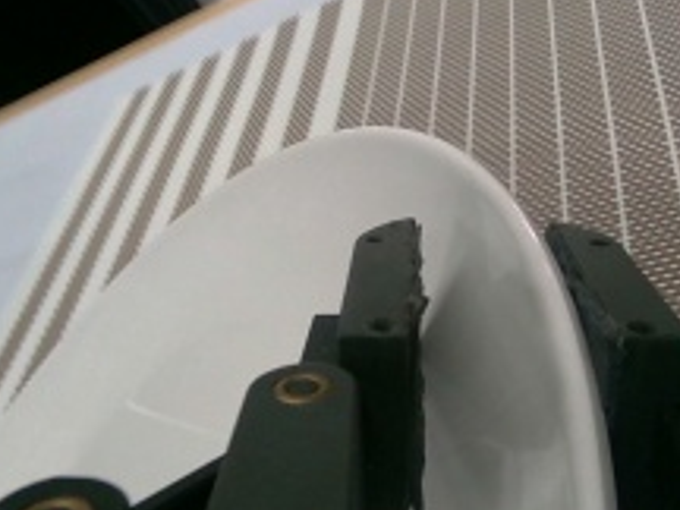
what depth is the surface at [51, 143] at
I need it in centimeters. Depth: 37.4 centimeters.
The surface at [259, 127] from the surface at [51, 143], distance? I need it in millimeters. Somewhere around 167 millimeters.
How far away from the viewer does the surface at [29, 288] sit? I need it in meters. Looks like 0.283 meters.
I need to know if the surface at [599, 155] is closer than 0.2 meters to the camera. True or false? True
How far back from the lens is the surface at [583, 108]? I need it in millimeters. I'd estimate 168 millimeters.
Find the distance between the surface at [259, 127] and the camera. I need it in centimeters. The depth is 25.7 centimeters.
